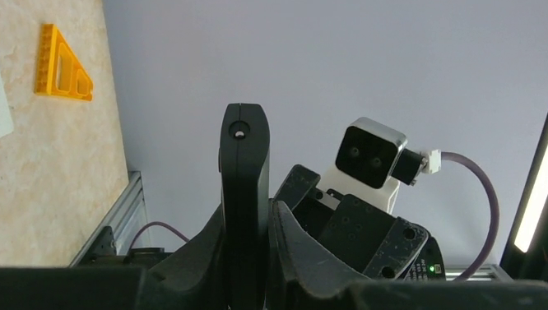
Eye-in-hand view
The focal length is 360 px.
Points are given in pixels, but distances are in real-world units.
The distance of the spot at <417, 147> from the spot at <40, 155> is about 29.3 in.
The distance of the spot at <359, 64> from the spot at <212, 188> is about 17.1 in.
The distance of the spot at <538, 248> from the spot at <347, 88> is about 92.4 in.
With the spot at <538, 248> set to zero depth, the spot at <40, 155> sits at -75.8 in.
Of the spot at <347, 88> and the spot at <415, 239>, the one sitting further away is the spot at <347, 88>.
